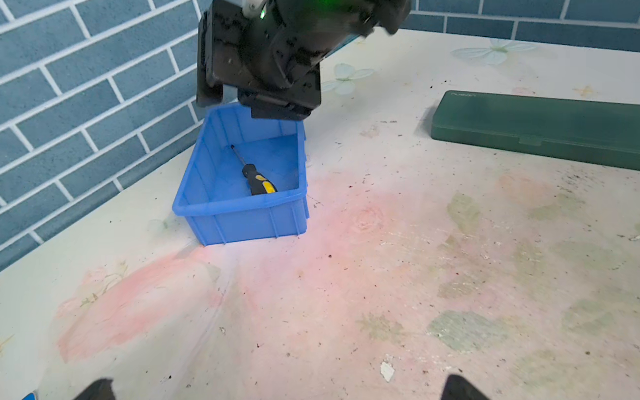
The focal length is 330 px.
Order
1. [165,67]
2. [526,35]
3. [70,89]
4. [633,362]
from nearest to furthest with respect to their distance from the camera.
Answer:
[633,362] → [70,89] → [165,67] → [526,35]

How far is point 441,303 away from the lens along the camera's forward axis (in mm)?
281

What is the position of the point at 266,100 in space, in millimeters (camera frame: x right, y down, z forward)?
(-43, -73, 252)

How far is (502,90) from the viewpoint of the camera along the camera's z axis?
47.0cm

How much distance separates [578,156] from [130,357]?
46.4 cm

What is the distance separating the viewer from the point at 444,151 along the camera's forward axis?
40.5cm

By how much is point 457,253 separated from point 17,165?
1.640 feet

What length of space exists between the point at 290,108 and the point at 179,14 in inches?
12.35

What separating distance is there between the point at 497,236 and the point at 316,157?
0.700 feet

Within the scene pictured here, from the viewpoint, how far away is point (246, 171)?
39.6cm

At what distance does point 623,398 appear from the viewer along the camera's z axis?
23.1 cm

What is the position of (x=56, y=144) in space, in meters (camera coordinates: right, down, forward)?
(-0.340, -0.067, 0.383)

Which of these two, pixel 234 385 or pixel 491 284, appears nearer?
pixel 234 385

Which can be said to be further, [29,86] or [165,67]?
[165,67]

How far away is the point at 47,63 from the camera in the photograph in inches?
13.64

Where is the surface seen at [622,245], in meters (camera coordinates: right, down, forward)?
(0.241, 0.033, 0.300)

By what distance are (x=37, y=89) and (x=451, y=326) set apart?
489 mm

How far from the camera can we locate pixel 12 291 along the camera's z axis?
1.130 feet

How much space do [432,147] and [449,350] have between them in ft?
0.74

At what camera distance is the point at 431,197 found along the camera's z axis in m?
0.36

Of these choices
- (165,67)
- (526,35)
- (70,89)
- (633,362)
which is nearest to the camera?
(633,362)

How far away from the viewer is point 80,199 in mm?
430

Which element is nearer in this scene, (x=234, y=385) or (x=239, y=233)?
(x=234, y=385)
